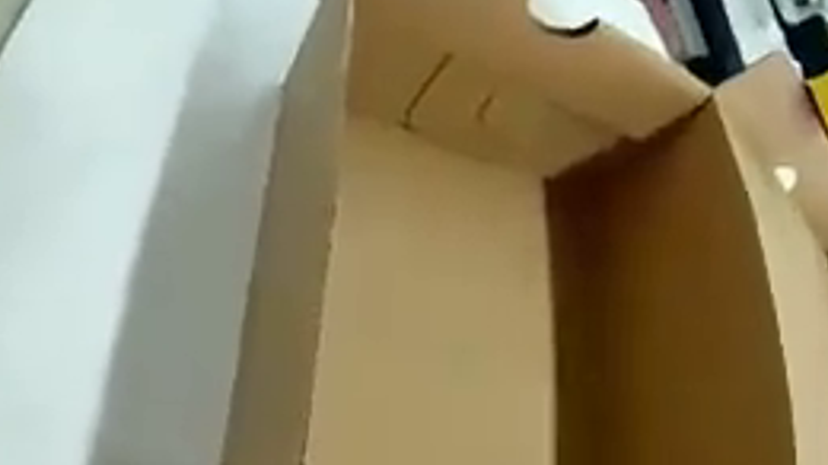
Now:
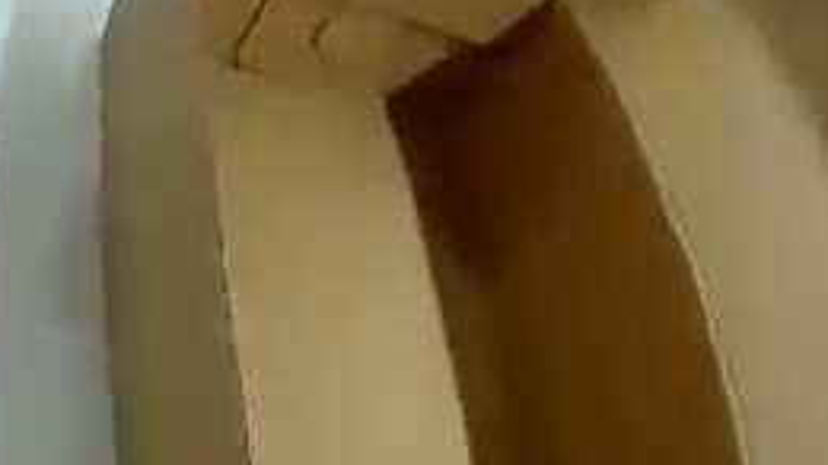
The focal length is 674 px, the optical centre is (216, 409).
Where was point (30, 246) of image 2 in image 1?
[181, 274]
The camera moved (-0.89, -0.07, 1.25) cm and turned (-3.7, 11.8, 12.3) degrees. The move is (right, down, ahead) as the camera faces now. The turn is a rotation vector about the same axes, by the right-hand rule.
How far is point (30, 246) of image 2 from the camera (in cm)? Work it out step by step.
Match in image 1: (181, 274)
Lens distortion: too large to triangulate
Depth ~ 19.1 cm
